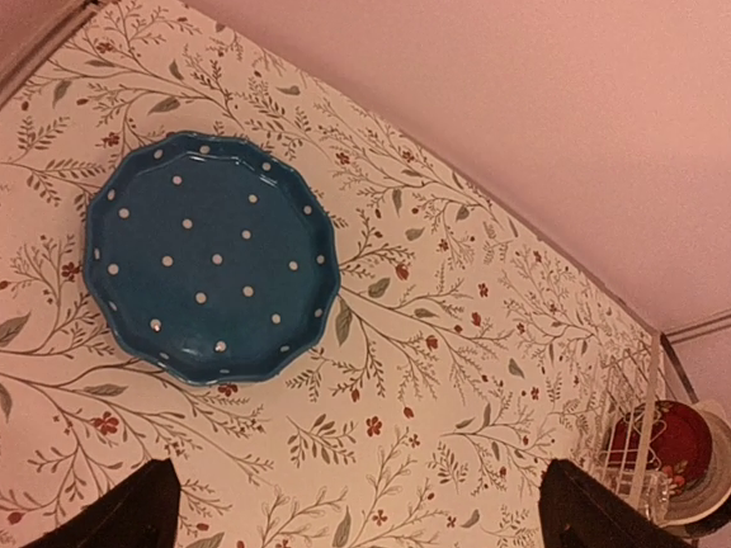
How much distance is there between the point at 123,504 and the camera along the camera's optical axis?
68 mm

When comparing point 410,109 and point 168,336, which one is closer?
point 168,336

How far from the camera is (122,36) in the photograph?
1.056 ft

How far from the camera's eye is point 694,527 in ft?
1.35

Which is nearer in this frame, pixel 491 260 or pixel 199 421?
pixel 199 421

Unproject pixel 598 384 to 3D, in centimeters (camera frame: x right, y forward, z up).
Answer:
(34.8, 57.0, -16.6)

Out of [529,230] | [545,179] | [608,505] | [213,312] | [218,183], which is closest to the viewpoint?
[608,505]

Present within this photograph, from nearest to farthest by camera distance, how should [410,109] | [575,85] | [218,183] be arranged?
[218,183] → [575,85] → [410,109]

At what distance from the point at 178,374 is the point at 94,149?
188mm

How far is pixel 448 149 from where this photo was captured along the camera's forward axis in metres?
0.52

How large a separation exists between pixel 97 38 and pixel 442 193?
0.40m

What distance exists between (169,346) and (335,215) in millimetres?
194

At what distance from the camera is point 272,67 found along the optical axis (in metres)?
0.41

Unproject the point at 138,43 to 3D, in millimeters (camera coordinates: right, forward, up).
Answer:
(-213, 330, 217)

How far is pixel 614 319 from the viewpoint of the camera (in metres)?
0.66

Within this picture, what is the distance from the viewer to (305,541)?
0.920ft

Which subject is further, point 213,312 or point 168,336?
point 213,312

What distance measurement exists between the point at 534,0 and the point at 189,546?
529 mm

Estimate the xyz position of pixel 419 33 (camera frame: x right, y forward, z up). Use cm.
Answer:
(5.5, 39.0, 24.3)

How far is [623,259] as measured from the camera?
637 millimetres

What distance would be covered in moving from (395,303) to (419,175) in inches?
6.44

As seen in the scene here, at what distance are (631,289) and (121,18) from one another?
874 millimetres

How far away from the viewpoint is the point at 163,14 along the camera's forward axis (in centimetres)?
35.5
